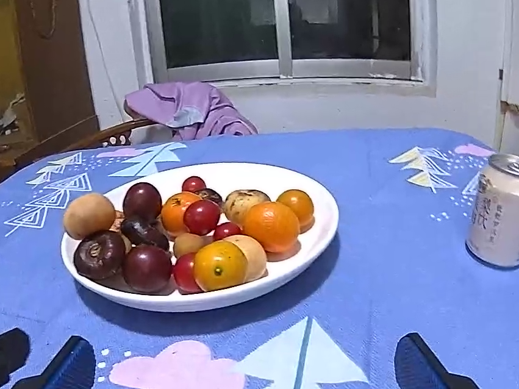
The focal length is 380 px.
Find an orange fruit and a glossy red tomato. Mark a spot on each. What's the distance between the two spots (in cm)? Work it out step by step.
Orange fruit: at (272, 225), depth: about 29.9 cm
Glossy red tomato: at (201, 214), depth: about 31.7 cm
Offset in the image plane: about 6.0 cm
Depth offset = 31.7 - 29.9 = 1.8 cm
Straight-line distance = sqrt(offset in the image plane^2 + depth offset^2) = sqrt(6.0^2 + 1.8^2) = 6.3 cm
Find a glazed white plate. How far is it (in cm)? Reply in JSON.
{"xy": [221, 178], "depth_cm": 44.1}
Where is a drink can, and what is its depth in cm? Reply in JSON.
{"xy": [510, 184], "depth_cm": 25.1}
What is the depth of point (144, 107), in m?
1.172
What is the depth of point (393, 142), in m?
0.564
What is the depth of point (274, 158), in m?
0.537
